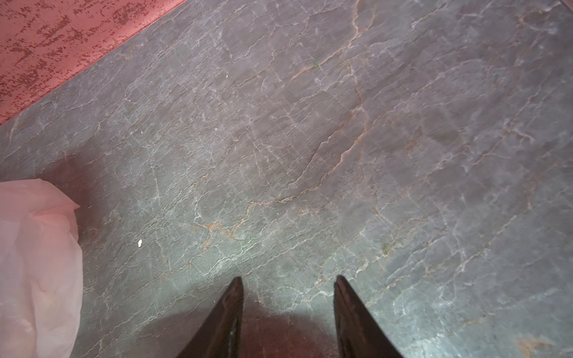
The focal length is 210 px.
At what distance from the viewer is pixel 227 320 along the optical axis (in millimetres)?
73

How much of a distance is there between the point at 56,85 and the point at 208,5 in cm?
29.2

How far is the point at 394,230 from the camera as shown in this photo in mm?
173

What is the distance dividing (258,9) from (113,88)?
9.16 inches

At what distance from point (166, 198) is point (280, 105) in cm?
16.3

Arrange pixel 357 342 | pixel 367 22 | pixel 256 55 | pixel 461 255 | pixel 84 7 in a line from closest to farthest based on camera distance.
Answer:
pixel 357 342, pixel 461 255, pixel 367 22, pixel 256 55, pixel 84 7

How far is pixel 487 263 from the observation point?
15.4cm

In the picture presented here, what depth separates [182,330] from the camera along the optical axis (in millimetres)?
208

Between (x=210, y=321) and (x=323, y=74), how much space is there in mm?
212

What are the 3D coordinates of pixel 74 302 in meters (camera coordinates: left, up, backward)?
(0.251, -0.136, -0.248)

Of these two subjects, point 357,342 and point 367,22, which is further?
point 367,22

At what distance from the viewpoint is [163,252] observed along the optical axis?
22.8 cm

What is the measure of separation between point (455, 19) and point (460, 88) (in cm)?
6.5

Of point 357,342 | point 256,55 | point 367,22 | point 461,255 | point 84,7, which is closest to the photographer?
point 357,342

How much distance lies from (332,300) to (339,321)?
98 millimetres

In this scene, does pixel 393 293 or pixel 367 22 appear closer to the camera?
pixel 393 293

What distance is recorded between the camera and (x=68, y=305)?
0.249m

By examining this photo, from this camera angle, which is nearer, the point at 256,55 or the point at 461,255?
the point at 461,255

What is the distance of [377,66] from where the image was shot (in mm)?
198

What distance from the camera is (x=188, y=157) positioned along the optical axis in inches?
9.43

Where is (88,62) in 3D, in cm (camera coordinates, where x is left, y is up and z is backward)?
(31.6, 17.5, -32.3)

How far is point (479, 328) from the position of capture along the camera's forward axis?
0.150 metres

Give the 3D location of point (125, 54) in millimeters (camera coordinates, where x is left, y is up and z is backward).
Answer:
(237, 172, -299)
